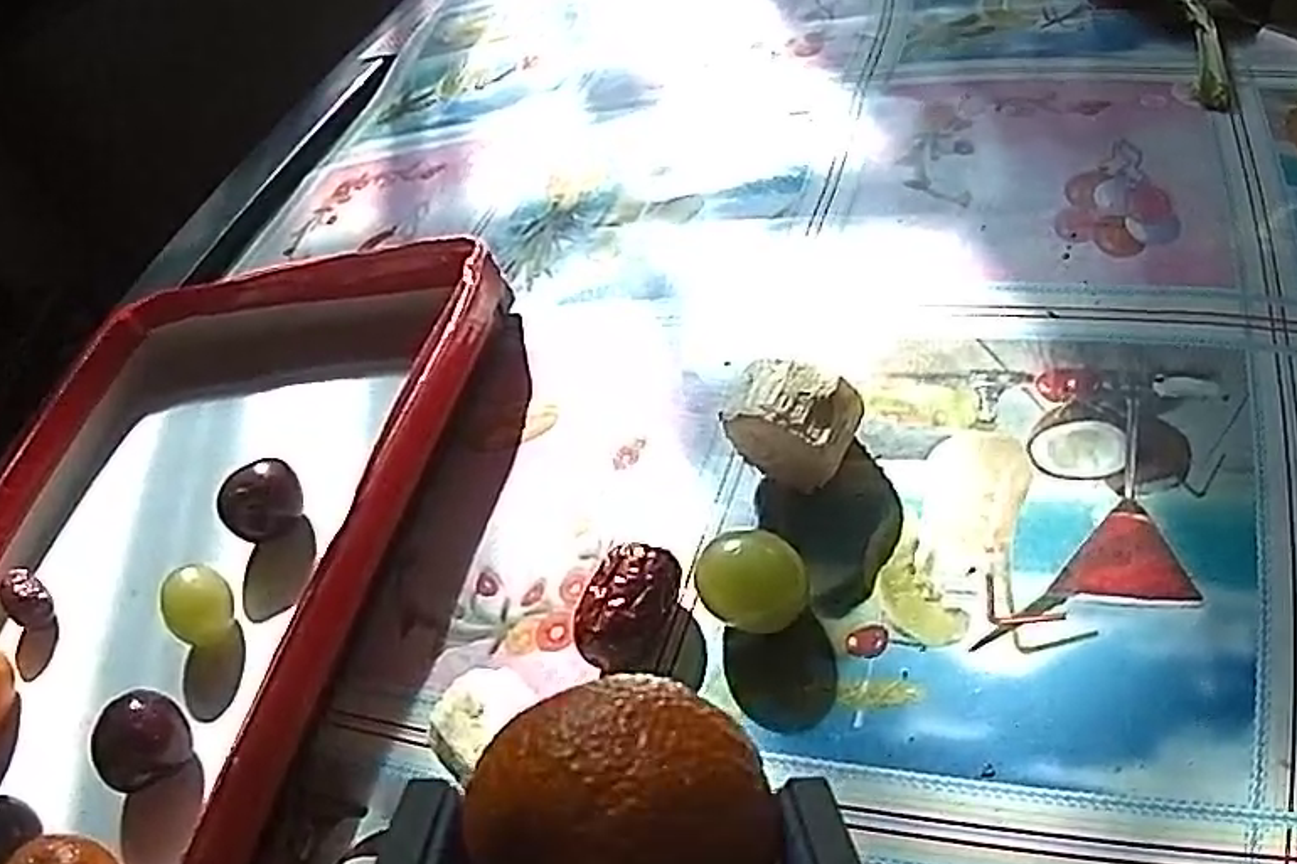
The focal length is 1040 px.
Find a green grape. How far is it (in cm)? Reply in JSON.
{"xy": [748, 576], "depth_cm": 22.5}
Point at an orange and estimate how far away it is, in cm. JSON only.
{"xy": [617, 812], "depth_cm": 10.3}
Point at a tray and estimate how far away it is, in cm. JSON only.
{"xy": [336, 364], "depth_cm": 36.9}
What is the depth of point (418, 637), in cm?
27.5
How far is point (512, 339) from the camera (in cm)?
34.3
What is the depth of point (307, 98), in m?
0.586
